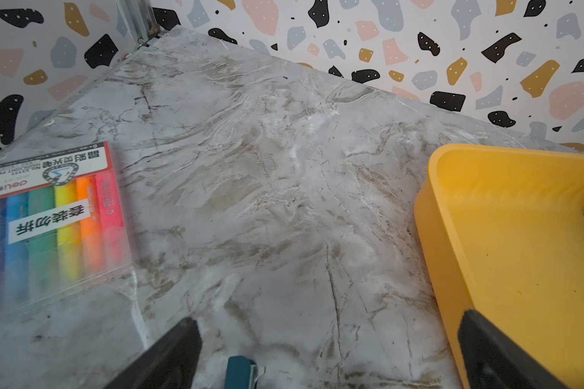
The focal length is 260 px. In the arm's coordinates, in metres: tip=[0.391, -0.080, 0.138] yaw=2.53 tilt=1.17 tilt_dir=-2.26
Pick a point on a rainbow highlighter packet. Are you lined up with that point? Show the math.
Rainbow highlighter packet: pixel (53, 242)
Where the gripper would land if lowered straight down: (292, 370)
Offset right in the picture ≈ -0.189 m
Offset up in the picture ≈ 0.070 m
Picture right, in the arm's axes = (cos(yaw), sin(yaw)) = (cos(2.53), sin(2.53)) = (-0.819, 0.574)
Picture up, in the arm's axes = (-sin(yaw), cos(yaw)) = (-0.574, -0.819)
Move = offset right × picture right + offset up × picture up = -0.189 × (-0.819, 0.574) + 0.070 × (-0.574, -0.819) = (0.115, -0.166) m
Goal = tip + move = (0.391, -0.080) + (0.115, -0.166) = (0.506, -0.246) m
Length of the move = √(0.115² + (-0.166)²) = 0.202 m
Lined up (within 0.02 m)? 0.202 ≥ 0.02, so no
